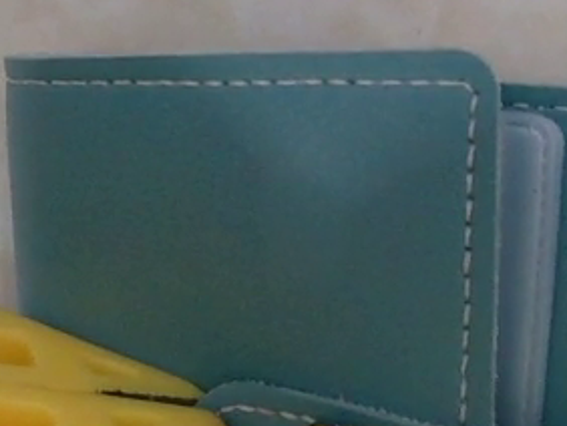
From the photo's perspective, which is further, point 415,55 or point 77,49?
point 77,49

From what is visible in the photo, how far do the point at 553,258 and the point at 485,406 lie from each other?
0.018m

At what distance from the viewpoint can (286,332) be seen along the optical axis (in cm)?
9.6

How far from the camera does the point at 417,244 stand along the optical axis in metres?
0.088

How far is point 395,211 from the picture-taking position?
88mm

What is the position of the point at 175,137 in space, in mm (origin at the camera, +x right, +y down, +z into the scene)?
(-13, -9, 97)

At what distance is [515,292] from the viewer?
8.9 centimetres

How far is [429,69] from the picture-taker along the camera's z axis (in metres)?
0.083

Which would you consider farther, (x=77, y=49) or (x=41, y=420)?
(x=77, y=49)

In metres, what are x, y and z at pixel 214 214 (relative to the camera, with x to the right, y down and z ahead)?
(-0.008, 0.000, 0.097)

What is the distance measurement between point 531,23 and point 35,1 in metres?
0.073

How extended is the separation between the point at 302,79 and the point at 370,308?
1.08 inches

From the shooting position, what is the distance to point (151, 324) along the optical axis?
0.105 metres

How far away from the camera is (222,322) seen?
0.328ft

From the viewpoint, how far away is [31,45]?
0.399 ft

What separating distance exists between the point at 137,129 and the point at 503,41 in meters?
0.046

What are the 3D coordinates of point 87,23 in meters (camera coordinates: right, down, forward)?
(-0.029, -0.028, 0.117)

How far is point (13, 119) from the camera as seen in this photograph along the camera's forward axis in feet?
0.358

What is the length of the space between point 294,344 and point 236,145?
2.5 centimetres

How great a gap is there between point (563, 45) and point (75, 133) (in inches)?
2.44
